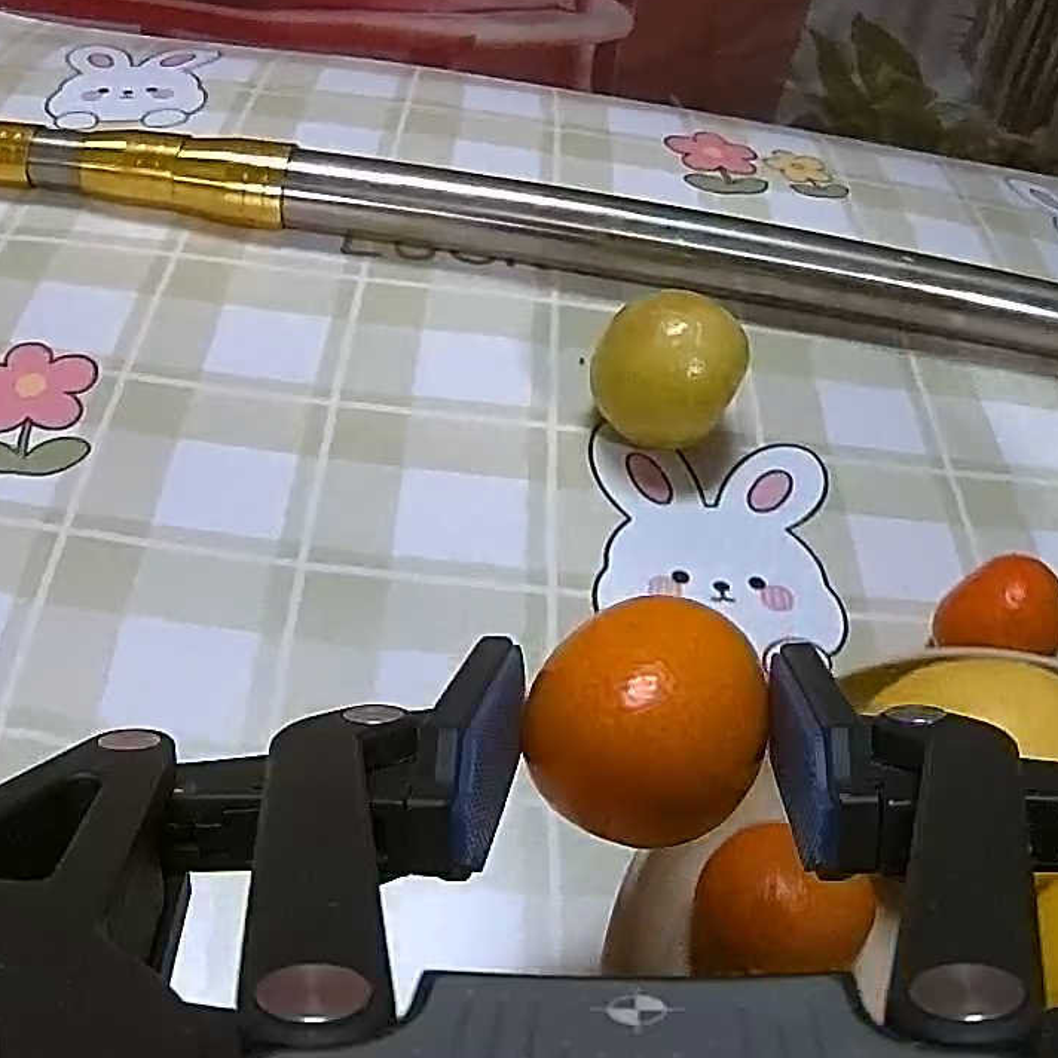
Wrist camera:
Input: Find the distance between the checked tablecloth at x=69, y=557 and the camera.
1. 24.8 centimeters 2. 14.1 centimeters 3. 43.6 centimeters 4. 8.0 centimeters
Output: 1
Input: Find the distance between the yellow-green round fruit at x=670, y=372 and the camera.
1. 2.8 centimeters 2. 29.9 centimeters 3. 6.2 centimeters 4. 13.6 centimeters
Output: 2
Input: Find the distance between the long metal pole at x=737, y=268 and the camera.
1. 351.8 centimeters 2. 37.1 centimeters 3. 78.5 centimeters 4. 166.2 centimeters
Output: 2
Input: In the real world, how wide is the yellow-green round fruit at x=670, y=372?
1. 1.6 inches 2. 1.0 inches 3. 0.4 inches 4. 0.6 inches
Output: 1
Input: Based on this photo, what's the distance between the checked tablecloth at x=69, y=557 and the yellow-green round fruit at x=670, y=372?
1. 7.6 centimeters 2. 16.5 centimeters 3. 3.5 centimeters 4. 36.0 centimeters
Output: 2
